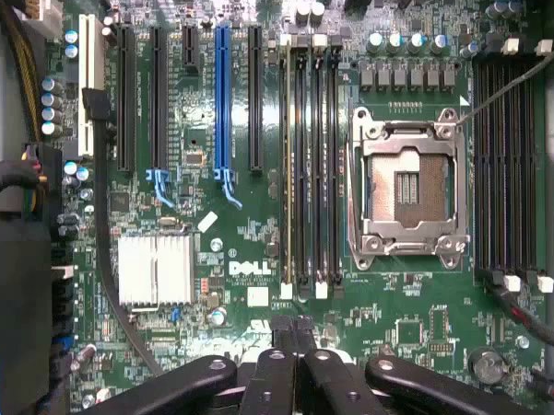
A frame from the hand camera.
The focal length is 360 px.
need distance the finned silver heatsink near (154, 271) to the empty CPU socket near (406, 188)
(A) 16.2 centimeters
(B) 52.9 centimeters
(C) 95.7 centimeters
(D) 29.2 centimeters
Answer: A
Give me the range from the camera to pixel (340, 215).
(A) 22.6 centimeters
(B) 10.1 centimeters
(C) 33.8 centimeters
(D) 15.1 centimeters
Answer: A
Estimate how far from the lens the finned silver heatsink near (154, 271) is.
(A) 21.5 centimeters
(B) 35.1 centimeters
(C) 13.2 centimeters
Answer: A
